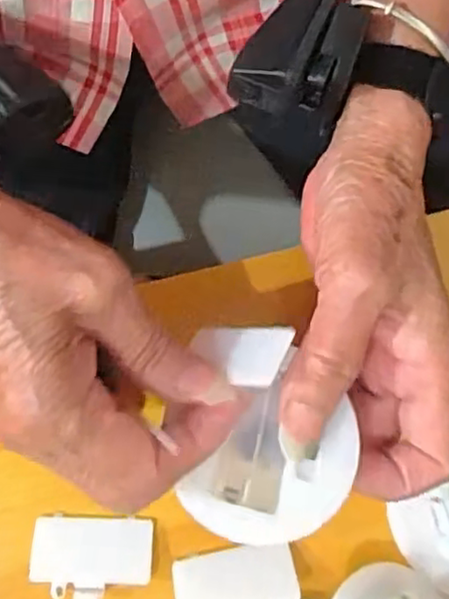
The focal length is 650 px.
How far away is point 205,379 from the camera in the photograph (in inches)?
9.14

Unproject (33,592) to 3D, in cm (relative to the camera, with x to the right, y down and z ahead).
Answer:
(-7.8, 11.4, 29.0)

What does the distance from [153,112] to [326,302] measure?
0.23 meters

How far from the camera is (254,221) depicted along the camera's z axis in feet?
1.35

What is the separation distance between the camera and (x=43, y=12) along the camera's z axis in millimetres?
266

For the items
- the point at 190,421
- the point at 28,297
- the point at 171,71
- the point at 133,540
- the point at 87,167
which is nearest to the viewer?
the point at 28,297

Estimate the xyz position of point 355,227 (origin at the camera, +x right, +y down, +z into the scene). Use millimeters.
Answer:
(45, -26, 226)

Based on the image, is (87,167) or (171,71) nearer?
(171,71)

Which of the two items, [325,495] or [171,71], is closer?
[325,495]

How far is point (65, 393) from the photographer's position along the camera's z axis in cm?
20.5

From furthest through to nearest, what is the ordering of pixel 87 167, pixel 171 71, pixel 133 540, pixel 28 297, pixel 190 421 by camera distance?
pixel 87 167
pixel 171 71
pixel 133 540
pixel 190 421
pixel 28 297

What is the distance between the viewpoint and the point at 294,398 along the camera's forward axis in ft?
0.78

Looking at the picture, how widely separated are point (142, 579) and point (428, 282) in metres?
0.16

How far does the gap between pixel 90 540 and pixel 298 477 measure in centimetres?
10.1

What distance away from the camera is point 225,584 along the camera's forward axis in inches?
11.29

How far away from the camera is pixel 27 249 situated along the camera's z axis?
212 millimetres

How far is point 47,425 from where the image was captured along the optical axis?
0.670ft

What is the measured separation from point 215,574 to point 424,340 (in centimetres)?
13.2

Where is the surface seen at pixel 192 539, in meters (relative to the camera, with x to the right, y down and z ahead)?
(-0.014, 0.095, 0.294)

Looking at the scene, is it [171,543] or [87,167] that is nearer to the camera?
[171,543]

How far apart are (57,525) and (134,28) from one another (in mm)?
216

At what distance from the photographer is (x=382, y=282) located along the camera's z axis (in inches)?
8.58

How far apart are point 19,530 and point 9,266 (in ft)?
0.44
